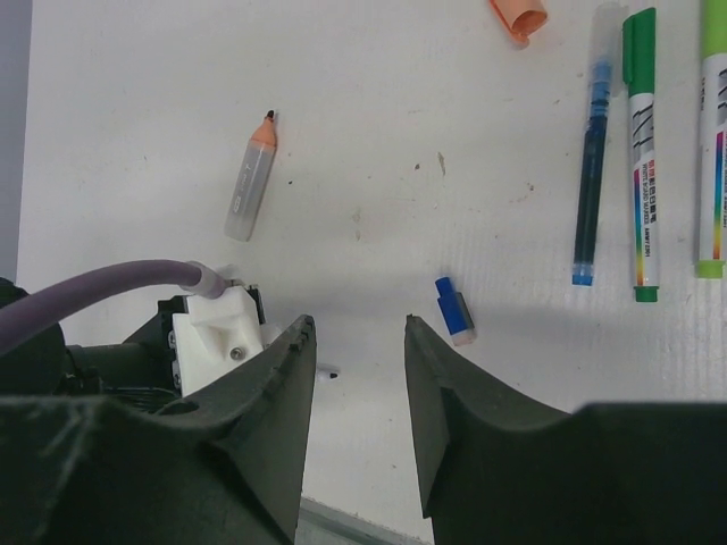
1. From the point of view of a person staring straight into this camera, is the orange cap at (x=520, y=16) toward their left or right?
Left.
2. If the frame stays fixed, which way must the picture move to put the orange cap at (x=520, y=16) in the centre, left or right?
Left.
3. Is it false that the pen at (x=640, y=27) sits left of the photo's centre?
Yes.
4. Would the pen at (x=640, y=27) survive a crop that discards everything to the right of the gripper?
No.
